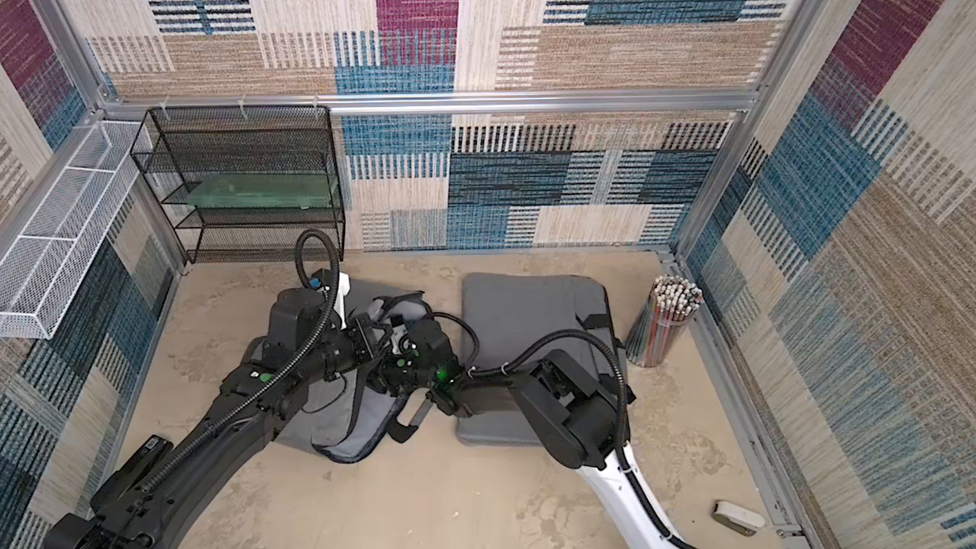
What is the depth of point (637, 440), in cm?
94.3
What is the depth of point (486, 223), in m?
1.221
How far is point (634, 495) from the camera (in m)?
0.642
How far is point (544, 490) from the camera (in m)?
0.885
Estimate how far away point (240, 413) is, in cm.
53.3
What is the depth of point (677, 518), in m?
0.853
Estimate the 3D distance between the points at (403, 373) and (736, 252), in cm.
73.5
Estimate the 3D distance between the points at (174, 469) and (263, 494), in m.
0.439
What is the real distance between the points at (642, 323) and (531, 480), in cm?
35.9
